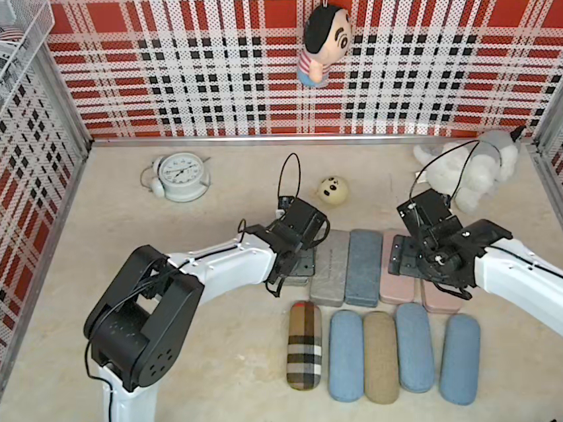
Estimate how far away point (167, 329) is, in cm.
50.1
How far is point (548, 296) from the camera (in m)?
0.514
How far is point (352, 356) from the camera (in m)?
0.855
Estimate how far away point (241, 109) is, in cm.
123.4
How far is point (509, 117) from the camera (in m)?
1.236
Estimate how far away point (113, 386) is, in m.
0.544
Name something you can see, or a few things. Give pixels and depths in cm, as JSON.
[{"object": "white alarm clock", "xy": [178, 177], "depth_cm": 110.9}]
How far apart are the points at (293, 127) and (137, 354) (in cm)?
86.0
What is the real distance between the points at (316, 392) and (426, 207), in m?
0.391
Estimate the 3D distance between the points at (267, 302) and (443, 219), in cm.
42.0
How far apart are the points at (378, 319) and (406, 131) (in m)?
0.560
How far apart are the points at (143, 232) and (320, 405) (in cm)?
54.1
